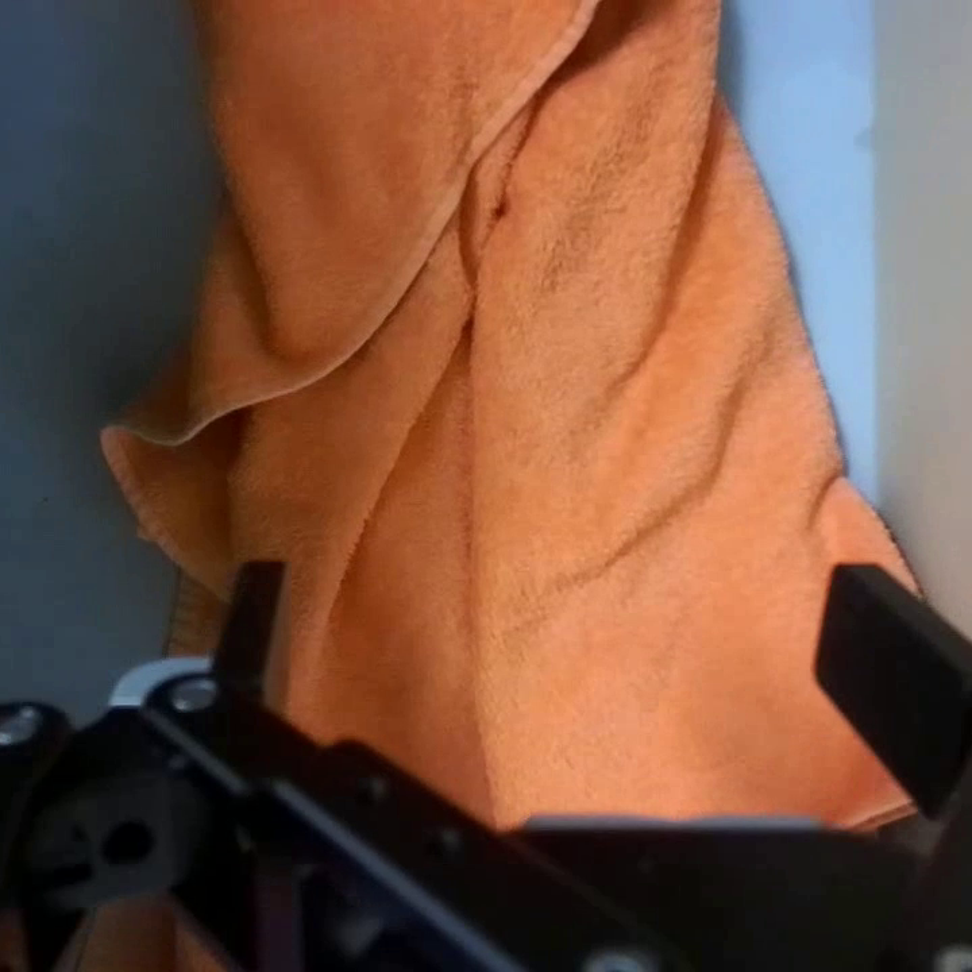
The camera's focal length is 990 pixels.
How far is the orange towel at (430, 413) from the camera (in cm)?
36.0
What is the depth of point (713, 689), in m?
0.34
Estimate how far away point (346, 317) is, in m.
0.32
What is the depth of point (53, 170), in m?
0.36
